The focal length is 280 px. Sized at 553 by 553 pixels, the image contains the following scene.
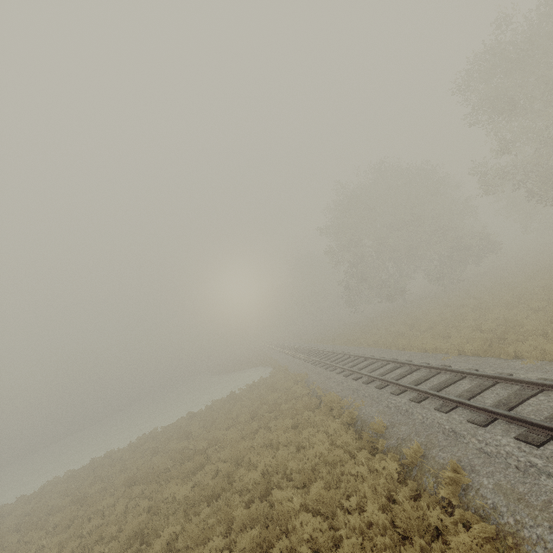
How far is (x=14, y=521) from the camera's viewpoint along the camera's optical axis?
15023mm

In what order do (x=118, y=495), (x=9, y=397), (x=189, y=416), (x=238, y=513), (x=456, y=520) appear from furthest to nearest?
(x=9, y=397) → (x=189, y=416) → (x=118, y=495) → (x=238, y=513) → (x=456, y=520)

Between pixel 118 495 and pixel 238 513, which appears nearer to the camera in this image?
pixel 238 513

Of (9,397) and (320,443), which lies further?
(9,397)

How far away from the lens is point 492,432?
20.4 feet

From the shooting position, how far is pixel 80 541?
10.0 metres

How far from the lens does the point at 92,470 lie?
18578 mm

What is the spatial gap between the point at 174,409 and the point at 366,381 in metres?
33.3

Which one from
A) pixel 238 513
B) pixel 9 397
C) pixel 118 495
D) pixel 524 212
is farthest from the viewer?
pixel 9 397

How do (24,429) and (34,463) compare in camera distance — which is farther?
(24,429)

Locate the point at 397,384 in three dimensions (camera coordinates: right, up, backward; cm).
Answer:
(467, -416, -1070)

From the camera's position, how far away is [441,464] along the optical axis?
623 centimetres

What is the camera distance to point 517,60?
16.6 m

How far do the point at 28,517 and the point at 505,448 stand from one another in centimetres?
2229

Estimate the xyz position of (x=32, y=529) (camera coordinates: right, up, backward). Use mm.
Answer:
(-11035, -11426, -12500)

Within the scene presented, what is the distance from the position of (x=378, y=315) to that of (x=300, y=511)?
1220 inches

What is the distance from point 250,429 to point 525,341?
12.7 metres

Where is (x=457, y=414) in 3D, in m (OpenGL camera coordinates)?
(4.86, -3.70, -7.43)

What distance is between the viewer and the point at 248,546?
20.7ft

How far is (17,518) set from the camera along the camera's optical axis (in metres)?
15.5
